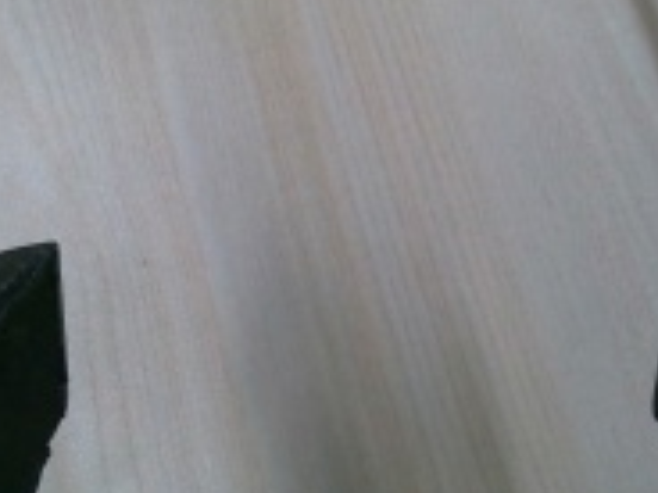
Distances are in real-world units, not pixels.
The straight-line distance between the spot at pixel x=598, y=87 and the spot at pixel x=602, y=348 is 5.2 cm.
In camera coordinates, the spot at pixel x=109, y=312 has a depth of 15.5 cm.
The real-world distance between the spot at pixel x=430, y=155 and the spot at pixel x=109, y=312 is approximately 7.2 cm.
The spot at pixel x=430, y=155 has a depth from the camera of 15.9 cm.
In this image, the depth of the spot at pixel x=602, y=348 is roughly 15.1 cm.
